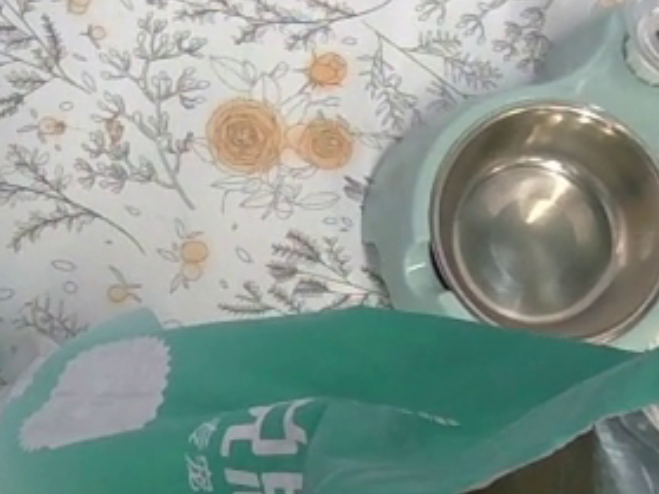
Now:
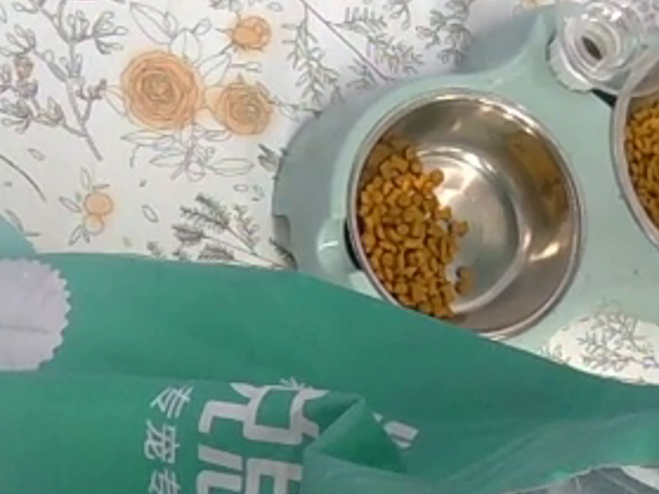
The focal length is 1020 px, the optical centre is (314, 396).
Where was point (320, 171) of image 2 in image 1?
[402, 196]
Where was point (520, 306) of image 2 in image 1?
[619, 308]
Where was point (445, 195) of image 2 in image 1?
[533, 205]
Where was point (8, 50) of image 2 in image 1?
[99, 117]
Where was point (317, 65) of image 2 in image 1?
[395, 91]
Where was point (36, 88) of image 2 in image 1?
[128, 149]
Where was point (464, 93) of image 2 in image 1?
[536, 104]
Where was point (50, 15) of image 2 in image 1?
[136, 78]
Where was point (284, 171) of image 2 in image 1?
[370, 199]
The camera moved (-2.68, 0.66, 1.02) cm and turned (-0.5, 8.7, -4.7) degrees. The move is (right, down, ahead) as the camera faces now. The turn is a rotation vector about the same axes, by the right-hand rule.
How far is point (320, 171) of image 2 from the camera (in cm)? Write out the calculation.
Same point in image 1: (402, 196)
Lens distortion: small
With the camera's turn undone = (402, 196) rotated by (0.5, -8.7, 4.7) degrees = (263, 189)
Parallax in x = 263 - 320 = -57 px
Pixels from centre = 263 - 314 = -51 px
Depth = (focal length * move right - pixels from centre * move ahead) / parallax = (1020 * (-2.68) - (-51) * 1.02) / (-57) = (-2733.6 - (-52.02)) / (-57) = -2681.58 / (-57) = 47.0 cm
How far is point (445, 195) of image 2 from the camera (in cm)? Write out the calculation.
Same point in image 1: (533, 205)
Lens distortion: small
With the camera's turn undone = (533, 205) rotated by (0.5, -8.7, 4.7) degrees = (390, 212)
Parallax in x = 390 - 445 = -55 px
Pixels from centre = 390 - 314 = 76 px
Depth = (focal length * move right - pixels from centre * move ahead) / parallax = (1020 * (-2.68) - 76 * 1.02) / (-55) = (-2733.6 - 77.52) / (-55) = -2811.12 / (-55) = 51.1 cm
